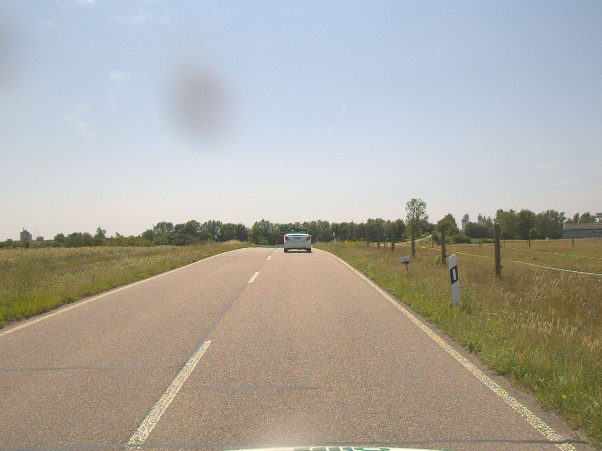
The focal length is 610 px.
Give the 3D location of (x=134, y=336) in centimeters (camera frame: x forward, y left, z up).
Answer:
(823, 224, -143)

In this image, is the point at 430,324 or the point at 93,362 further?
the point at 430,324

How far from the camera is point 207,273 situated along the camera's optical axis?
19210 millimetres

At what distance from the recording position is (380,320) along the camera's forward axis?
9.50m

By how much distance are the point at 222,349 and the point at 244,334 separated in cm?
94

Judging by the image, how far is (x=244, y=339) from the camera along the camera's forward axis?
785cm

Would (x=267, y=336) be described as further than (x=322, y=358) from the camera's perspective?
Yes

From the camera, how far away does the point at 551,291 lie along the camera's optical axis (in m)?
10.6

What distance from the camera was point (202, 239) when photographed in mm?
46909

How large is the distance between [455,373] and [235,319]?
409cm

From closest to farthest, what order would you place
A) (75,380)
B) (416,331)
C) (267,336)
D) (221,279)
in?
(75,380)
(267,336)
(416,331)
(221,279)

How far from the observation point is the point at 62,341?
7.95 metres

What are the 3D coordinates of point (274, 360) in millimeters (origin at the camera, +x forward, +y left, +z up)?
(6638, 293, -1411)

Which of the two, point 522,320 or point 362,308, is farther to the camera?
point 362,308

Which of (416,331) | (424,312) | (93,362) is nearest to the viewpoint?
(93,362)

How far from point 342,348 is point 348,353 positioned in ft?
0.77

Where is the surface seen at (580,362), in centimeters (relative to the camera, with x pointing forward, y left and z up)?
(585, -271, -126)

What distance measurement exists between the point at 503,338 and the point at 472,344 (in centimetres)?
50

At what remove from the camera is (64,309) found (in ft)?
36.0

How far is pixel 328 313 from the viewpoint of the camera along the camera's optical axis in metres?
10.2

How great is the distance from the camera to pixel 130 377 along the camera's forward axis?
6081mm

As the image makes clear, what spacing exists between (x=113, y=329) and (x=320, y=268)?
12.0 meters

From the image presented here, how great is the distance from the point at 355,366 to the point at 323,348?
0.95 metres
